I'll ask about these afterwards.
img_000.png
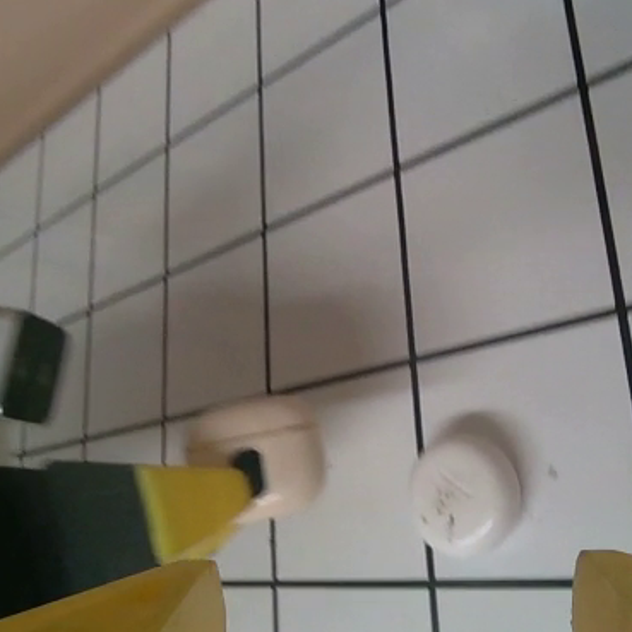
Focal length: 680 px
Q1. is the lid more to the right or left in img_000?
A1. right

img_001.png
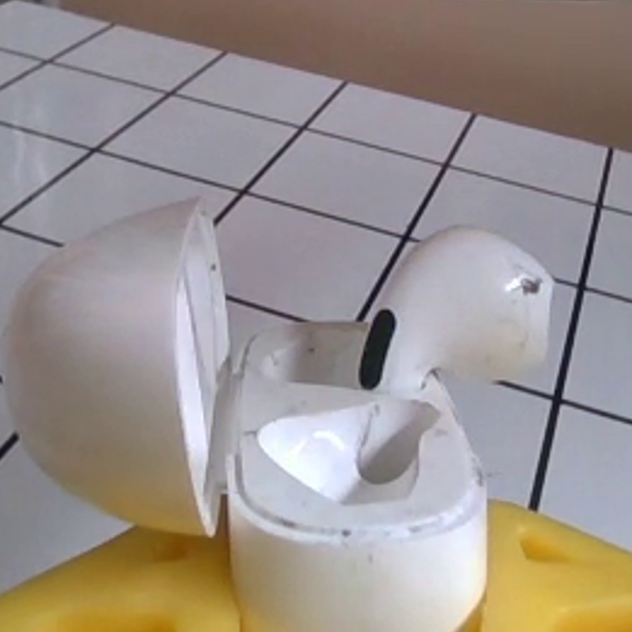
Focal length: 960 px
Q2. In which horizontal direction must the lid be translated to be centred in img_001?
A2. right

